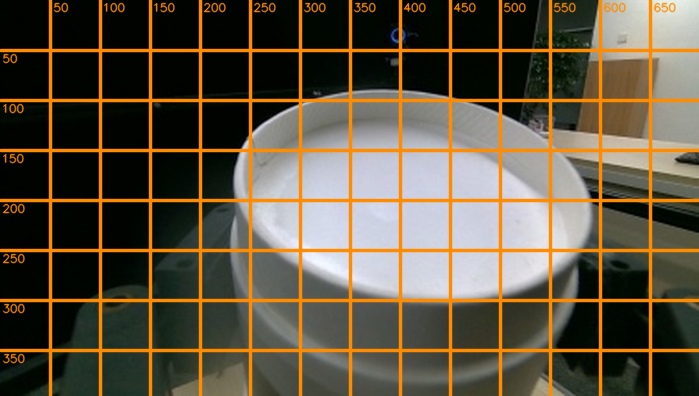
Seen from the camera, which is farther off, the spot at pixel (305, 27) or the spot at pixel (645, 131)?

spot at pixel (645, 131)

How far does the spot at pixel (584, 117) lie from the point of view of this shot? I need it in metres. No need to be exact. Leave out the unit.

3.8

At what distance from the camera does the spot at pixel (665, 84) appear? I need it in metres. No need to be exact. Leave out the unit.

3.3

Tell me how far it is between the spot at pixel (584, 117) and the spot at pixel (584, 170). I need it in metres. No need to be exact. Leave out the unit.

3.0

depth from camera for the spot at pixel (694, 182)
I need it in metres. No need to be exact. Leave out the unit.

1.1

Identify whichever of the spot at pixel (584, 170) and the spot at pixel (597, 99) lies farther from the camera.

spot at pixel (597, 99)

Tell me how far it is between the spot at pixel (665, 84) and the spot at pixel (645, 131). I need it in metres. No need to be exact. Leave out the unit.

0.4

